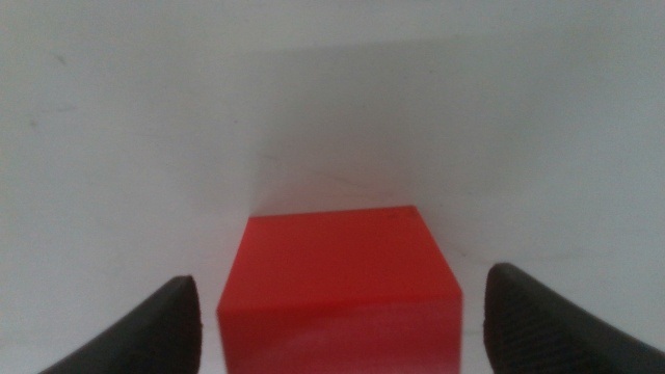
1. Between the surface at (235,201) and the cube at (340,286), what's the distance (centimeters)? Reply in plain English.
Estimated: 5.1 centimetres.
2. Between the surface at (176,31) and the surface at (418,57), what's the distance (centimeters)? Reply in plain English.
Estimated: 6.6 centimetres.
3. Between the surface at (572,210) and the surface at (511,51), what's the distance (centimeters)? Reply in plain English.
Estimated: 5.4 centimetres.
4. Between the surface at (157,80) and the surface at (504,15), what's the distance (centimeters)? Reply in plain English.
Estimated: 9.7 centimetres.
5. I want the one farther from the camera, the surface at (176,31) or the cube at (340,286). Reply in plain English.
The surface at (176,31), it's more distant.
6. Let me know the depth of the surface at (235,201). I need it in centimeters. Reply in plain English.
Maybe 14.1 centimetres.
